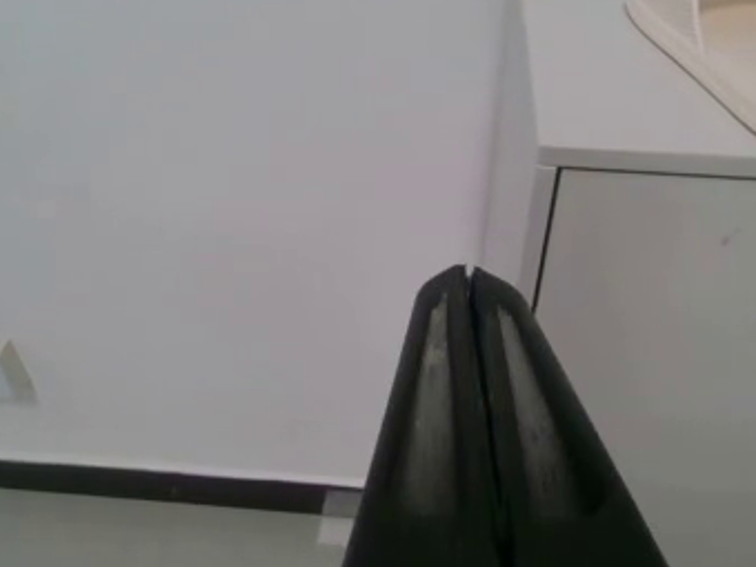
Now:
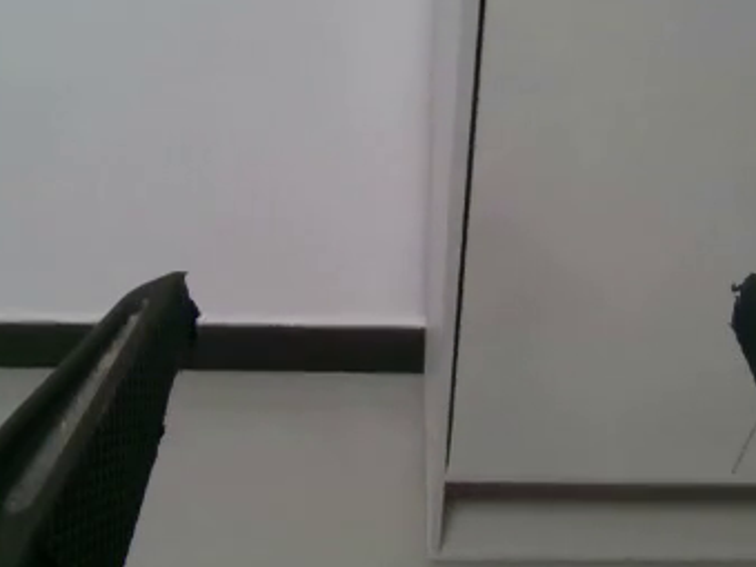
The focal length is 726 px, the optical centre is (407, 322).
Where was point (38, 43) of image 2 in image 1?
[149, 302]
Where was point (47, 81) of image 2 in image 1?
[154, 325]
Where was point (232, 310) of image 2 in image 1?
[292, 471]
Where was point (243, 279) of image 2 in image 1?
[303, 453]
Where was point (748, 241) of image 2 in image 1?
out of view
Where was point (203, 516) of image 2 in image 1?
out of view
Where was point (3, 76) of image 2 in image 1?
[117, 320]
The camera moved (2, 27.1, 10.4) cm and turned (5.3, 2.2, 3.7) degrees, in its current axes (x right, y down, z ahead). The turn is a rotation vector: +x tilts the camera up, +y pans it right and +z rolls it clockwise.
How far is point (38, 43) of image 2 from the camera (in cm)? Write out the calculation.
In image 1: (149, 302)
Lens distortion: small
With the camera's turn undone = (149, 302) rotated by (-5.3, -2.2, -3.7) degrees = (118, 387)
Parallax in y = 387 - 43 = 344 px
Pixels from centre = 387 - 322 = 65 px
Depth = (focal length × move down - pixels from centre × move ahead) / parallax = (726 × 27.1 - 65 × 10.4) / 344 = (19674.6 - 676) / 344 = 18998.6 / 344 = 55.2 cm
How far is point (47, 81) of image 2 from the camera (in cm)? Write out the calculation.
In image 1: (154, 325)
Lens distortion: small
With the camera's turn undone = (154, 325) rotated by (-5.3, -2.2, -3.7) degrees = (124, 410)
Parallax in y = 410 - 81 = 329 px
Pixels from centre = 410 - 322 = 88 px
Depth = (focal length × move down - pixels from centre × move ahead) / parallax = (726 × 27.1 - 88 × 10.4) / 329 = (19674.6 - 915.2) / 329 = 18759.4 / 329 = 57.0 cm
